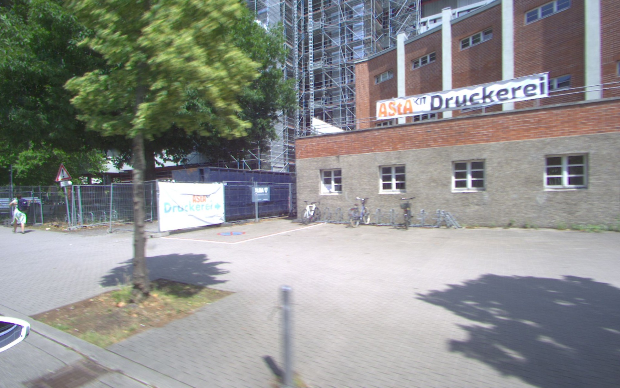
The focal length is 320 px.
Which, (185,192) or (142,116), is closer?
(142,116)

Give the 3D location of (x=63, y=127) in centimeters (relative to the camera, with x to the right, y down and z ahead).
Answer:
(-1113, -312, 1429)

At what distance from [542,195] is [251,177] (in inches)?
502

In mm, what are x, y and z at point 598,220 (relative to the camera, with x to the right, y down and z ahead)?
(9328, 623, 10251)

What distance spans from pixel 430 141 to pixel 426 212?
2.75 meters

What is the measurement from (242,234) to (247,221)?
13.6 feet

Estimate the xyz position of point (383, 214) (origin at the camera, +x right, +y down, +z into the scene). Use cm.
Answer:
(317, 59, 1374)

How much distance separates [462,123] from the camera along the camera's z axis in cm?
1220

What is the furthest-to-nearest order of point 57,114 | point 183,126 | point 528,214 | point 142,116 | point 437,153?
point 57,114
point 437,153
point 528,214
point 183,126
point 142,116

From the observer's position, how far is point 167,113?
454 centimetres

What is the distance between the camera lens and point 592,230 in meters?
10.1

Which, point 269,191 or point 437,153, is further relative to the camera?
point 269,191

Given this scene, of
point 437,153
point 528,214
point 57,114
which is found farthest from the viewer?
point 57,114

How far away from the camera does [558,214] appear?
1075 cm

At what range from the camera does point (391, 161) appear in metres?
13.6

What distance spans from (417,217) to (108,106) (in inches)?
455

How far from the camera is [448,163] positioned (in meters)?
12.4

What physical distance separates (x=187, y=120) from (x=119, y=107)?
0.86 m

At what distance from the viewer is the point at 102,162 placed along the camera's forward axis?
47112 mm

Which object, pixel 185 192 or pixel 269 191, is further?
pixel 269 191

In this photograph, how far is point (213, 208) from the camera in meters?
14.1

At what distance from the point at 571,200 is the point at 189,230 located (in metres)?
14.0

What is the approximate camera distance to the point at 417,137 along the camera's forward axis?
13.0 m
